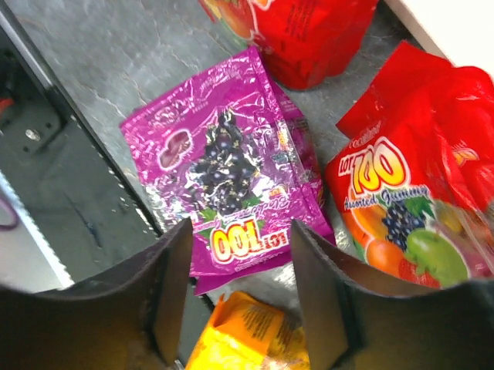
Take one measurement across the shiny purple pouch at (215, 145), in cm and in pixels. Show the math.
True size ≈ 15.5 cm
Edge pixels: (184, 82), (271, 258)
Size in the image = sqrt((271 - 184)^2 + (258 - 82)^2) = 196 px
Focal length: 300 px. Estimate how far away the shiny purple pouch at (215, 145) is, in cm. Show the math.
Depth = focal length * true size / size in the image = 300 * 15.5 / 196 = 23.7 cm
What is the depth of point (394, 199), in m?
0.176
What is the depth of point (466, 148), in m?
0.134
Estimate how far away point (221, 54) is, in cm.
28.5
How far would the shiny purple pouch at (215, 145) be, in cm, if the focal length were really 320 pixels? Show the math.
Depth = focal length * true size / size in the image = 320 * 15.5 / 196 = 25.3 cm
